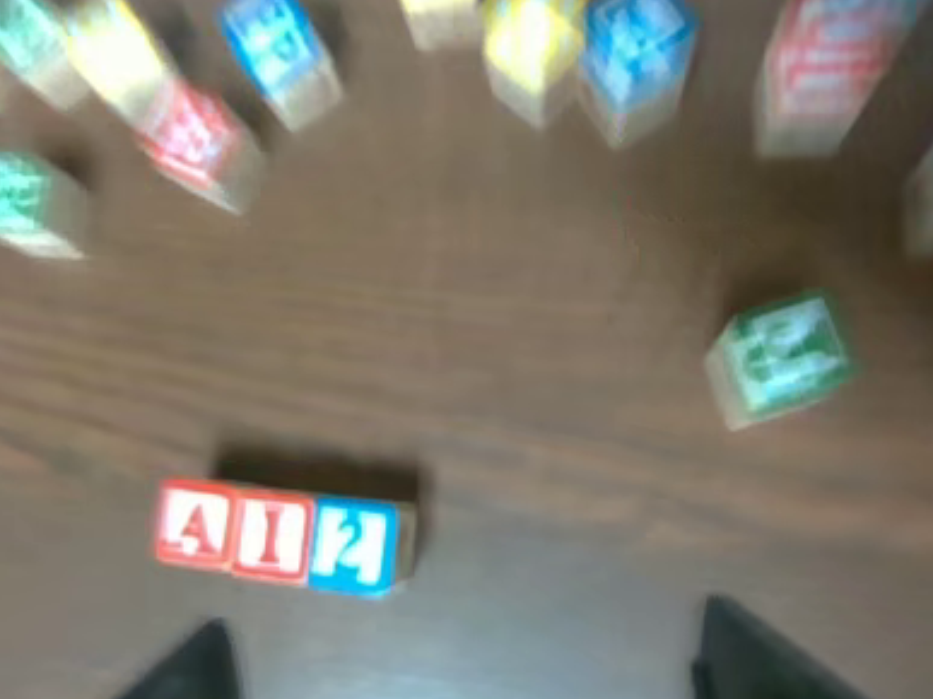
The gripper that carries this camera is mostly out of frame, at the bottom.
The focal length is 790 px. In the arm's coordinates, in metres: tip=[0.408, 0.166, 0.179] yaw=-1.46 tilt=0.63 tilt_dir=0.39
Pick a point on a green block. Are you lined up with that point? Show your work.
Green block: at (10, 177)
Going straight down, the gripper lands at: (553, 575)
Offset right in the picture ≈ -0.220 m
Offset up in the picture ≈ 0.161 m
Picture right, in the arm's axes = (cos(yaw), sin(yaw)) = (cos(-1.46), sin(-1.46)) = (0.111, -0.994)
Picture up, in the arm's axes = (-sin(yaw), cos(yaw)) = (0.994, 0.111)
Move = offset right * picture right + offset up * picture up = -0.220 * (0.111, -0.994) + 0.161 * (0.994, 0.111) = (0.136, 0.237) m
New position = tip + move = (0.408, 0.166) + (0.136, 0.237) = (0.544, 0.403) m
Length of the move = sqrt(0.136^2 + 0.237^2) = 0.273 m
Lined up (within 0.02 m)? 0.273 >= 0.02, so no
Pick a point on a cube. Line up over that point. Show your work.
Cube: at (642, 27)
Going straight down, the gripper lands at: (553, 575)
Offset right in the picture ≈ 0.038 m
Offset up in the picture ≈ 0.192 m
Picture right, in the arm's axes = (cos(yaw), sin(yaw)) = (cos(-1.46), sin(-1.46)) = (0.111, -0.994)
Picture up, in the arm's axes = (-sin(yaw), cos(yaw)) = (0.994, 0.111)
Move = offset right * picture right + offset up * picture up = 0.038 * (0.111, -0.994) + 0.192 * (0.994, 0.111) = (0.195, -0.016) m
New position = tip + move = (0.408, 0.166) + (0.195, -0.016) = (0.603, 0.150) m
Length of the move = sqrt(0.195^2 + (-0.016)^2) = 0.196 m
Lined up to begin with (within 0.02 m)? 0.196 >= 0.02, so no
